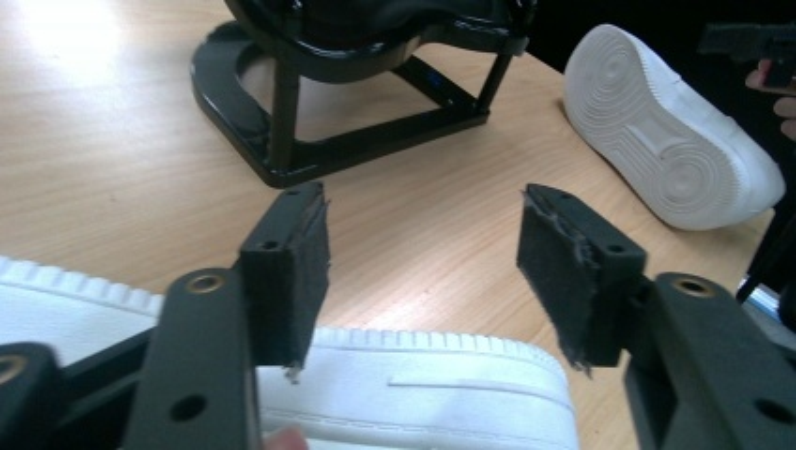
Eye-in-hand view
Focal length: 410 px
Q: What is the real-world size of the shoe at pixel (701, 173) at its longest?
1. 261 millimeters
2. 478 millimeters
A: 1
